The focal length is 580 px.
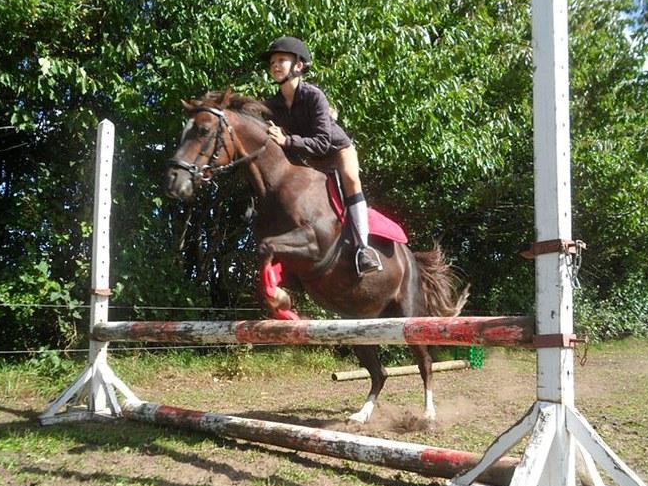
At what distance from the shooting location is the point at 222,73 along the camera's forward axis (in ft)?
21.2

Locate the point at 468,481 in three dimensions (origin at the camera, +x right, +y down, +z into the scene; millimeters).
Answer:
(680, 1122, 2730)

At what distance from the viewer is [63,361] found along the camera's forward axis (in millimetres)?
6346

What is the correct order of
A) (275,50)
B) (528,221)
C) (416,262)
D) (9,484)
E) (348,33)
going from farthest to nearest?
(528,221), (348,33), (416,262), (275,50), (9,484)

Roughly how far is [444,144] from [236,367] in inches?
155

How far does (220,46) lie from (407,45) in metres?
2.15

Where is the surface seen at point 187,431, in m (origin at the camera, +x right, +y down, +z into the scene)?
(-0.99, 1.37, 4.20)

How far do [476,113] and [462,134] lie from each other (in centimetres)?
122

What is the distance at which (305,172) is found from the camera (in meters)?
4.17

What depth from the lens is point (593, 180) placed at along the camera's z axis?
401 inches

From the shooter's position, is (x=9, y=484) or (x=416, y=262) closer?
(x=9, y=484)

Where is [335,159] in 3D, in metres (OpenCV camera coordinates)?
(0.08, -0.62, 4.29)

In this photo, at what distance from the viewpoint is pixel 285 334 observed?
10.9 feet

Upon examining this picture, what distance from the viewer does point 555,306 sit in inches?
96.2

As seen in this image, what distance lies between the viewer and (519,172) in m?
10.4

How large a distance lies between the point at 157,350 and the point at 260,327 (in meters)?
4.36

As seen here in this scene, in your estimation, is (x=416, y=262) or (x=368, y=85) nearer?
(x=416, y=262)

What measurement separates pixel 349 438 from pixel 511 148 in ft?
23.9

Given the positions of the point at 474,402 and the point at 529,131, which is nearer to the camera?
the point at 474,402

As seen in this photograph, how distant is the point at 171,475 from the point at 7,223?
4545mm

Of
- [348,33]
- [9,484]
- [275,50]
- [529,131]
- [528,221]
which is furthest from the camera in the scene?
[528,221]

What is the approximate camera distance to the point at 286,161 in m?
4.16

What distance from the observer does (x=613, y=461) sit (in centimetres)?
231
